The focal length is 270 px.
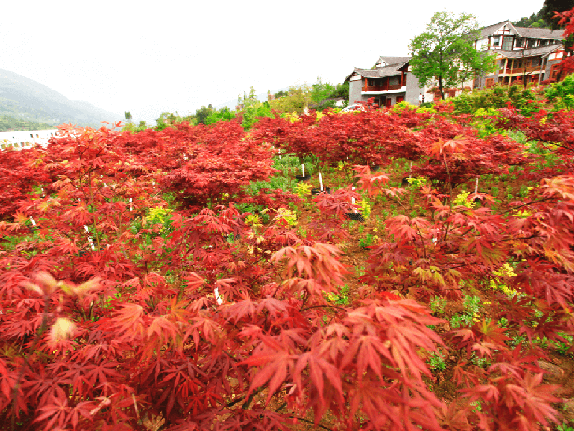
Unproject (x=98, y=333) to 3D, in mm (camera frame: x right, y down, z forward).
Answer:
(-1299, 806, 1829)

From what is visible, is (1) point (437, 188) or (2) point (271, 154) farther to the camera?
(2) point (271, 154)

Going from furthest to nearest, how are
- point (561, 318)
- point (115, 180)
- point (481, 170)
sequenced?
point (481, 170), point (115, 180), point (561, 318)

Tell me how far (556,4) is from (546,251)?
938 inches

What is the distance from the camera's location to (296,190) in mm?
8805

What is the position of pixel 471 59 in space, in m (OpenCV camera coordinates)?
(17.52, -14.83, 26.07)

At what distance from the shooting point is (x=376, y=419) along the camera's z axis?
39.3 inches

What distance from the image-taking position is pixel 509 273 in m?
4.63

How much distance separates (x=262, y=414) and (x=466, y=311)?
3.97 m

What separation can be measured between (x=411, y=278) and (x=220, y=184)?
3599mm

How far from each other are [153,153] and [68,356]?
26.2 ft

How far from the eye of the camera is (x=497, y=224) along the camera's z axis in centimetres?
218

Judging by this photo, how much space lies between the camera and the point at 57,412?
52.8 inches

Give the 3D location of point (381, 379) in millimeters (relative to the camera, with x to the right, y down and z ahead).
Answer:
(353, 617, 1028)

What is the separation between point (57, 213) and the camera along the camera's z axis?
3941 millimetres

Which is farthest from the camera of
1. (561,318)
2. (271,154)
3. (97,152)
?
(271,154)

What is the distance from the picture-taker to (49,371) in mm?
1688

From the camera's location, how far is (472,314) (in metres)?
4.20

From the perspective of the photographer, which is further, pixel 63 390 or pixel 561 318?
pixel 561 318

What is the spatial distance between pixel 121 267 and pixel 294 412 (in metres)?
2.36

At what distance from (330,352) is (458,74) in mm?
40095

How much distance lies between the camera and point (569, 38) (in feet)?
12.3

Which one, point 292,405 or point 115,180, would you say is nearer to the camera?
point 292,405
